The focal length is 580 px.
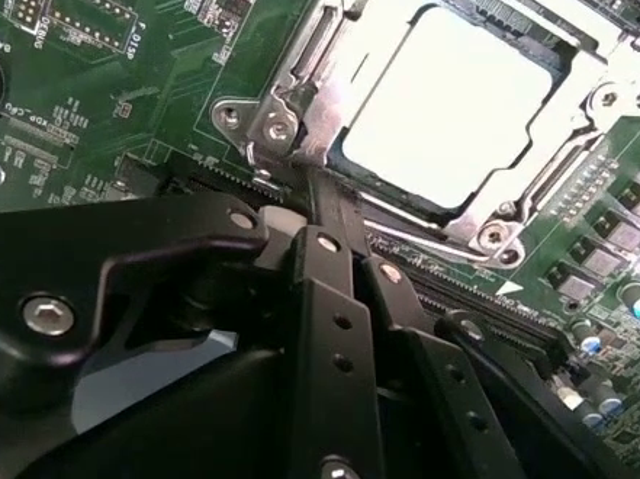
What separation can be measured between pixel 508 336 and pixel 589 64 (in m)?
0.090

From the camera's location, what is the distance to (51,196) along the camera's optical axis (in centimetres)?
16.1

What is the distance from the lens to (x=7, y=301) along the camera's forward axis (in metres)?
0.067

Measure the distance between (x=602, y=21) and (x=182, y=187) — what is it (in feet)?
0.370

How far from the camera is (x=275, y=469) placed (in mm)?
66

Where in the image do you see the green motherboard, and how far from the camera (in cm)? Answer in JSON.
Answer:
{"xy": [125, 51], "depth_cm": 14.2}

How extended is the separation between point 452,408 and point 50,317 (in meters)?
0.057

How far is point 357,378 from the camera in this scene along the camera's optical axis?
82 mm

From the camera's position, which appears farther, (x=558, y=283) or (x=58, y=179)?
(x=558, y=283)

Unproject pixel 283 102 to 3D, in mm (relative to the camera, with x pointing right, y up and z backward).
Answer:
(-9, 35, -146)

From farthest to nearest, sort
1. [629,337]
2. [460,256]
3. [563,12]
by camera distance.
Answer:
[629,337] → [460,256] → [563,12]

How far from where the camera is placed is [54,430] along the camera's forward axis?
0.219 ft

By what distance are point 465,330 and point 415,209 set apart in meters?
0.055

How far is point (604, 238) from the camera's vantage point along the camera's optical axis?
173 millimetres

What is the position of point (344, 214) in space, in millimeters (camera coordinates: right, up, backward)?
(6, 6, -141)

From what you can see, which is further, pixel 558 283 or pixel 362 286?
pixel 558 283

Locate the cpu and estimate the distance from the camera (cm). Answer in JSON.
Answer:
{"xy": [450, 108], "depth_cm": 14.7}

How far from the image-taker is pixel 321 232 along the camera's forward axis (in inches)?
4.79

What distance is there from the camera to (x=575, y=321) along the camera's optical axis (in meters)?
0.197
